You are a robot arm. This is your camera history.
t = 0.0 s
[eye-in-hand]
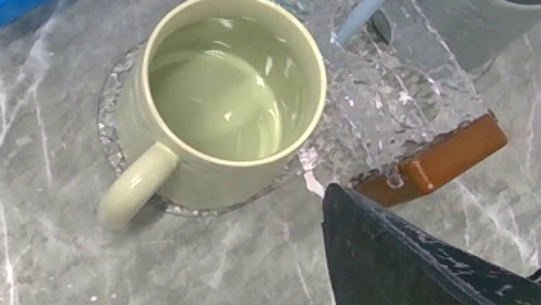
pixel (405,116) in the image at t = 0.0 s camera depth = 37 cm
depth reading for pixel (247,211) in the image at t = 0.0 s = 40 cm
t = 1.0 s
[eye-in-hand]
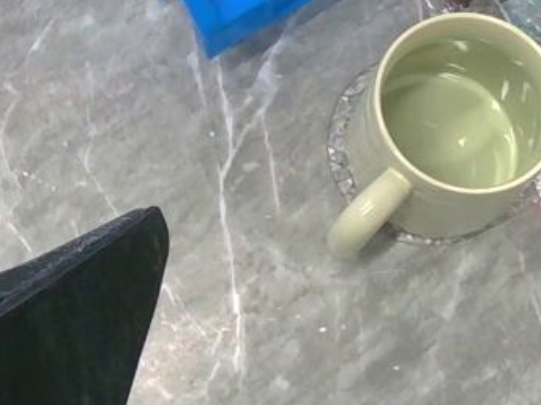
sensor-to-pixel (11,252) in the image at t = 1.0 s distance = 39 cm
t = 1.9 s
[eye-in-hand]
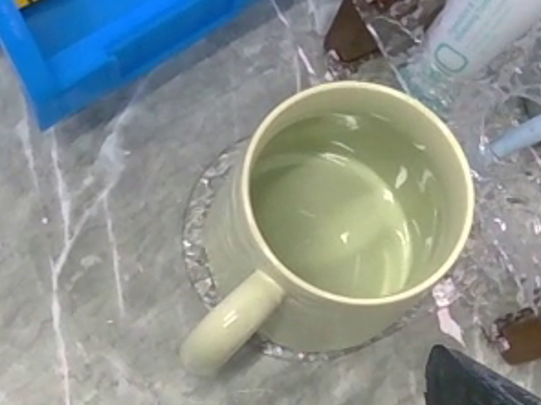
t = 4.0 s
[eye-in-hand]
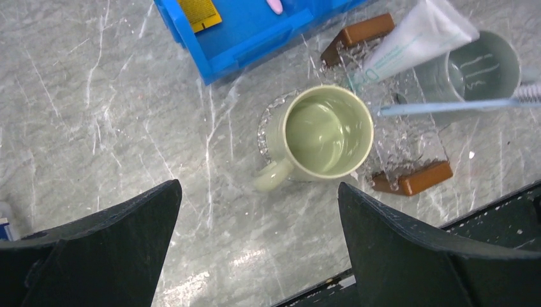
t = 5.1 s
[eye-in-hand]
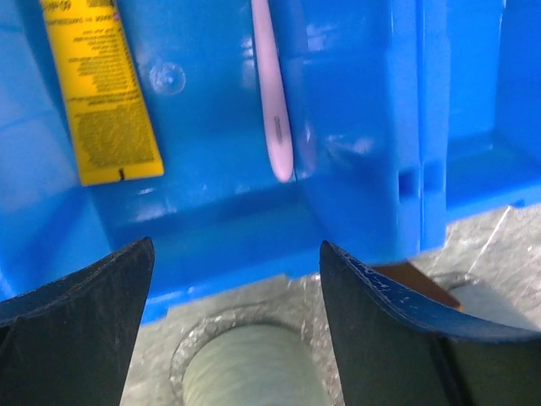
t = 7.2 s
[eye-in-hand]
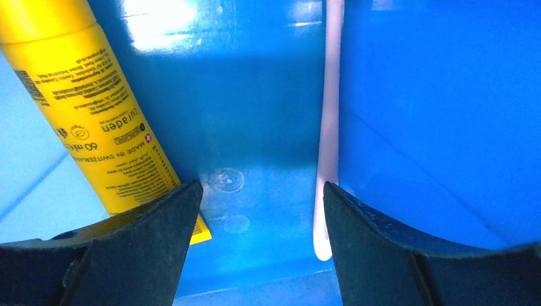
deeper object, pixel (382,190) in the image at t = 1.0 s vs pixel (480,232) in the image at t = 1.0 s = pixel (480,232) in the image at t = 1.0 s
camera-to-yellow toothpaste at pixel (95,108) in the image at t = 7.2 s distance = 10 cm
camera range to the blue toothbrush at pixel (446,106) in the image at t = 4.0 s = 25 cm
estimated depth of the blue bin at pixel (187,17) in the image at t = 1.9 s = 37 cm
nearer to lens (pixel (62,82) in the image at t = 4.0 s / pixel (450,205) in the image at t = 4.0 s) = pixel (62,82) in the image at t = 4.0 s
